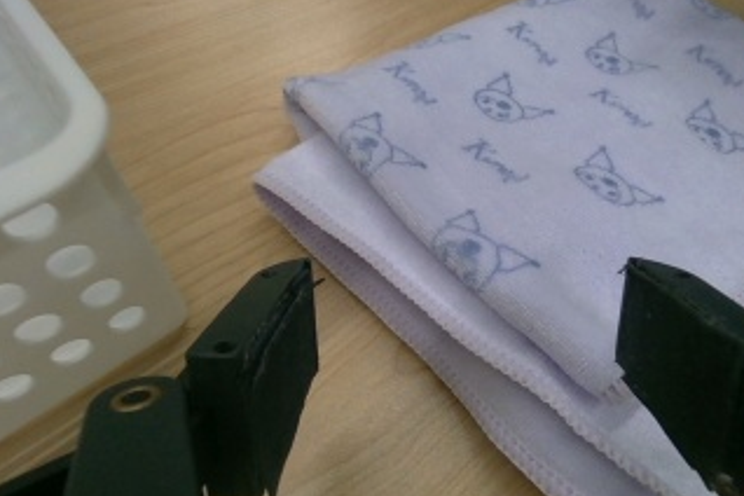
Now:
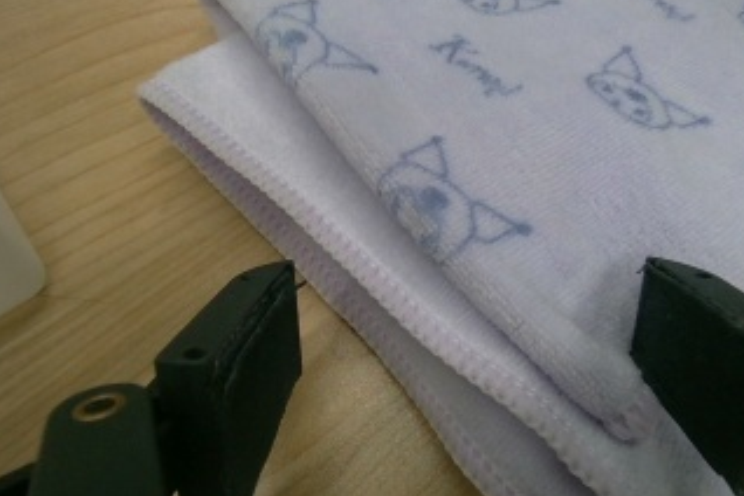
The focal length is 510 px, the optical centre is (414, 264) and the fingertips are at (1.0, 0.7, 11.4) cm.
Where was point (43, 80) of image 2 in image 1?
[168, 167]
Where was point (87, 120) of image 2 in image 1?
[203, 197]
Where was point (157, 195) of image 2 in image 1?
[259, 253]
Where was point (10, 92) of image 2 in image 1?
[146, 176]
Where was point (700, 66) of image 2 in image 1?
[657, 158]
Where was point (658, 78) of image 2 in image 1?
[626, 169]
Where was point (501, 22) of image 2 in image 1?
[512, 128]
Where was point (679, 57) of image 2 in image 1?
[641, 153]
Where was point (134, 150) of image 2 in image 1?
[240, 220]
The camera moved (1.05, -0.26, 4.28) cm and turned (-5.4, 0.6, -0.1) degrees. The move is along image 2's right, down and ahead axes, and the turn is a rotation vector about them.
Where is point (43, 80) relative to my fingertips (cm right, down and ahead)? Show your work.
Match in image 1: (168, 167)
Lens distortion: small
Without the rotation = (168, 167) rotated by (5.4, -0.6, 0.1) degrees = (156, 115)
Disparity in x = 156 - 43 = 113 px
Pixels from centre = 156 - 414 = -258 px
Depth = (focal length × move right - pixels from centre × move ahead) / disparity = (510 × 1.05 - (-258) × 4.28) / 113 = (535.5 - (-1104.24)) / 113 = 1639.74 / 113 = 14.5 cm
Right of the camera ≈ -10.7 cm
Down from the camera ≈ -5.3 cm
From the fingertips = (right, down, depth) - fingertips = (-10.7, -5.3, 14.5) - (1.0, 0.7, 11.4) = (-11.7, -6.0, 3.1) cm
Would closing now pinch that exact spot? no
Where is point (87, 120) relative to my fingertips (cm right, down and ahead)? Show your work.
Match in image 1: (203, 197)
Lens distortion: small
Without the rotation = (203, 197) rotated by (5.4, -0.6, 0.1) degrees = (193, 147)
Disparity in x = 193 - 87 = 106 px
Pixels from centre = 193 - 414 = -221 px
Depth = (focal length × move right - pixels from centre × move ahead) / disparity = (510 × 1.05 - (-221) × 4.28) / 106 = (535.5 - (-945.88)) / 106 = 1481.38 / 106 = 14.0 cm
Right of the camera = (x - centre x) × depth / focal length = (87 - 414) × 14.0 / 510 = -9.0 cm
Down from the camera = (y - centre y) × depth / focal length = (120 - 264) × 14.0 / 510 = -4.0 cm
From the fingertips = (right, down, depth) - fingertips = (-9.0, -4.0, 14.0) - (1.0, 0.7, 11.4) = (-10.0, -4.7, 2.6) cm
Would closing now pinch that exact spot? no
